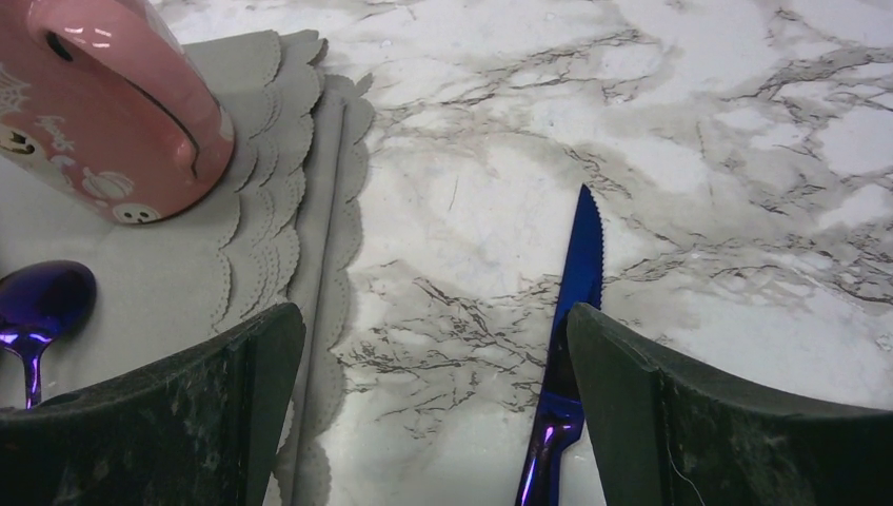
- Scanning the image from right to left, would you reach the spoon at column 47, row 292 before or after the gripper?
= after
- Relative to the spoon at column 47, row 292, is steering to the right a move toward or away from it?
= away from
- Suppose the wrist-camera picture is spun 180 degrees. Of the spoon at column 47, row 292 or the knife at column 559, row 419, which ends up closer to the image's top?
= the knife
